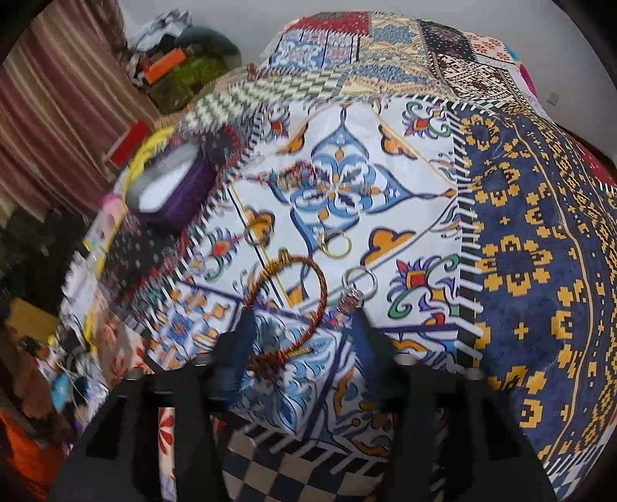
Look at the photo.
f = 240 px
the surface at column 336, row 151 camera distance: 18.4 cm
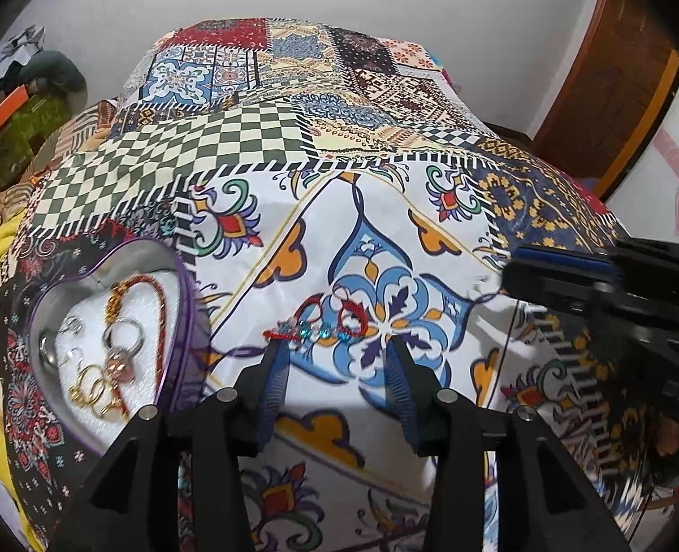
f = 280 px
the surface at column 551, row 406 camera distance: 10.4 cm
